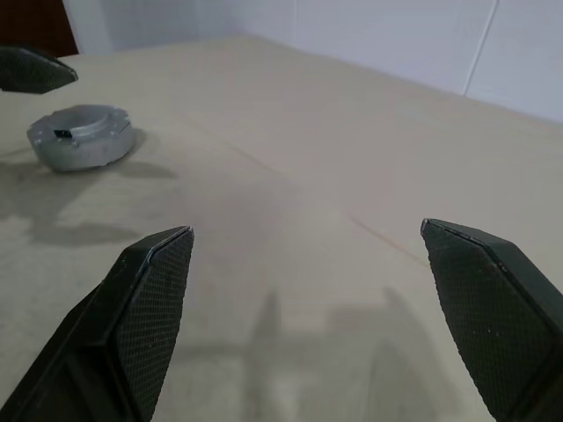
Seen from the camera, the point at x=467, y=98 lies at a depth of 54.5 cm.
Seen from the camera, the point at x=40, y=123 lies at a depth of 32.4 cm.
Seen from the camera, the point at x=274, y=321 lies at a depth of 21.3 cm.
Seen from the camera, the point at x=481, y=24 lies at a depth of 49.3 cm.
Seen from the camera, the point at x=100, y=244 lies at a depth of 26.4 cm.
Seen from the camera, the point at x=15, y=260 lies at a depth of 24.7 cm.
